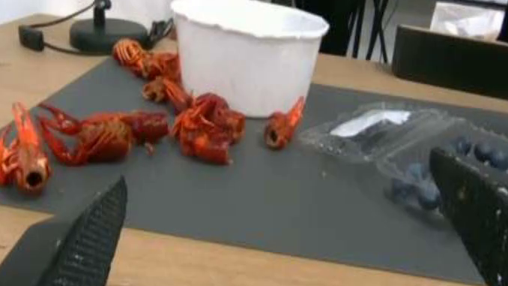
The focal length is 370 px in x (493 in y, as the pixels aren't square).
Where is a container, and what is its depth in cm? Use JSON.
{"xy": [246, 50], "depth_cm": 43.8}
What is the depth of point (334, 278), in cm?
25.9
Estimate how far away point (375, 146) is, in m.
0.39
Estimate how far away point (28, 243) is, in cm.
8.3
